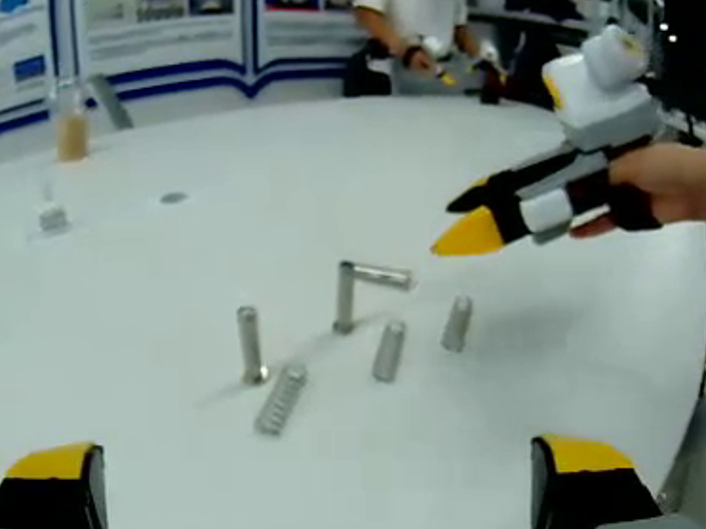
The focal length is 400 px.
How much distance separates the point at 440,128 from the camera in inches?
37.84

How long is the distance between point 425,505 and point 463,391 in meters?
0.091

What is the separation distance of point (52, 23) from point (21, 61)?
24.5 centimetres

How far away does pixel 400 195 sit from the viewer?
21.89 inches

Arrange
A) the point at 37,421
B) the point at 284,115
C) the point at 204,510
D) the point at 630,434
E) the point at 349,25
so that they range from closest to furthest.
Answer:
the point at 204,510 < the point at 37,421 < the point at 630,434 < the point at 284,115 < the point at 349,25

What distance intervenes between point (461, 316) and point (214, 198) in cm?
36.1

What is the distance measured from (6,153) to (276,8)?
1744 mm

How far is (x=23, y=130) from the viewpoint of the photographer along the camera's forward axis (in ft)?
4.830

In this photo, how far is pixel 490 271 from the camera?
1.299 ft

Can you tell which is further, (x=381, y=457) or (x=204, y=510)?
(x=381, y=457)

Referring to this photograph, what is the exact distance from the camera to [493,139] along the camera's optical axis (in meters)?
0.916

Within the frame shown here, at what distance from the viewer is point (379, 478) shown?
203 mm

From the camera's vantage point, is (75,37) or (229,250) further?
(75,37)

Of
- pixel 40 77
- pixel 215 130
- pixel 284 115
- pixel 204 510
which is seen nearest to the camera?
pixel 204 510

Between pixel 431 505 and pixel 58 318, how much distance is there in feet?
1.080

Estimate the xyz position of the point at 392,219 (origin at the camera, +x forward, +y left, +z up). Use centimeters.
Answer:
(48.5, -4.9, 5.4)

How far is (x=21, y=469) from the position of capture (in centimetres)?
6.6

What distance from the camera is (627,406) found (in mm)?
242

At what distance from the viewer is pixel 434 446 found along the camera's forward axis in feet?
0.730

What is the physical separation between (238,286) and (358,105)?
1.002 m

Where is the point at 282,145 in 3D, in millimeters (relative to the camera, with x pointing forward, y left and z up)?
(747, 133, 230)

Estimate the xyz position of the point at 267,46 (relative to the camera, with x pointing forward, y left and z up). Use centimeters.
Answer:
(211.6, 48.3, 129.8)
